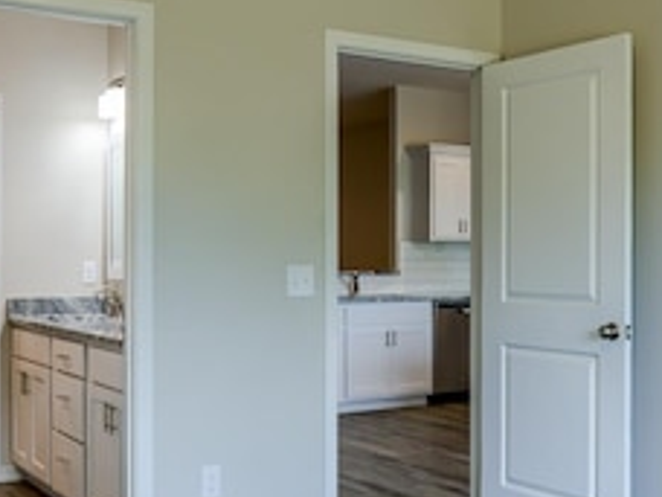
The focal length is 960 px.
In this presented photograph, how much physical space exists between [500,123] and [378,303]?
11.6 ft

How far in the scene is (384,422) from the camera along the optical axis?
697 cm

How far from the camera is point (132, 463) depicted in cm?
332

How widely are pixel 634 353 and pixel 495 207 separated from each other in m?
0.84

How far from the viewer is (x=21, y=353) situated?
4.85m

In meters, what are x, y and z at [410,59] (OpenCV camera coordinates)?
(0.33, -0.79, 4.07)

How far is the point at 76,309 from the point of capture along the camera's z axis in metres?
5.26

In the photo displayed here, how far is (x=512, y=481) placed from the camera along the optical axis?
13.2 ft

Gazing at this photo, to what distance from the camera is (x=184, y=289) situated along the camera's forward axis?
3432mm

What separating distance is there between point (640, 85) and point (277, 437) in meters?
1.91

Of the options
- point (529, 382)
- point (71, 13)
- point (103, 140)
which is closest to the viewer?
point (71, 13)

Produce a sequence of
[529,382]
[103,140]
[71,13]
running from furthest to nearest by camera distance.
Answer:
[103,140], [529,382], [71,13]

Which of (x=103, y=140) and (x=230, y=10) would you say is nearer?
(x=230, y=10)

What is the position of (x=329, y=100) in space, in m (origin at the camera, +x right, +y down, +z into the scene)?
(-0.01, -0.58, 3.79)

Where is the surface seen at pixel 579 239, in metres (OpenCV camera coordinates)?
(0.95, -0.03, 3.73)

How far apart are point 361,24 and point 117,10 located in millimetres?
1032

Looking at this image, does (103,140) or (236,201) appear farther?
(103,140)

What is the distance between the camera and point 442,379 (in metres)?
7.91

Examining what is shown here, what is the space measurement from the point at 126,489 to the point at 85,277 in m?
2.20

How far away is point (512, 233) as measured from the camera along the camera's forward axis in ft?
13.1

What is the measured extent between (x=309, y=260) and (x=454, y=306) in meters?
4.37

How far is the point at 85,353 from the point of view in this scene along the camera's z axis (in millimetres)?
4028
